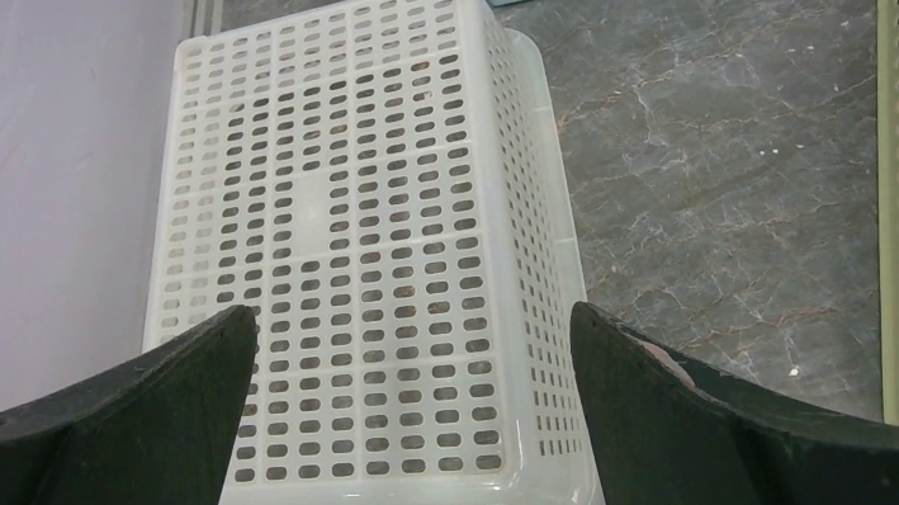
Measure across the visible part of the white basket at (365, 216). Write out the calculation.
True span ≈ 24.6 cm
Edge pixels: (150, 295), (578, 253)
Span in pixels = √((578 - 150)² + (295 - 253)²) = 430 px
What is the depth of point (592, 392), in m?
0.13
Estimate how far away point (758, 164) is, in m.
0.33
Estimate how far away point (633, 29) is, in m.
0.38
